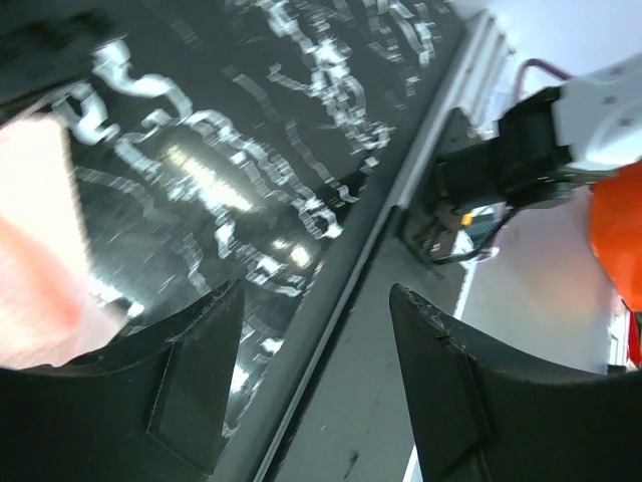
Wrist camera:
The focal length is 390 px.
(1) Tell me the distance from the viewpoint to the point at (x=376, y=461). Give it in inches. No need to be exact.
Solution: 12
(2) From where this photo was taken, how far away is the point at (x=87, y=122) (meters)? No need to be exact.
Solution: 0.22
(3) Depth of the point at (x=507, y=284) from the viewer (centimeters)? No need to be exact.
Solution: 47
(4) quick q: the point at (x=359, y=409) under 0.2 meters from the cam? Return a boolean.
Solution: false
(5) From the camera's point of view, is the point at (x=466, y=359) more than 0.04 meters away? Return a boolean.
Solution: true
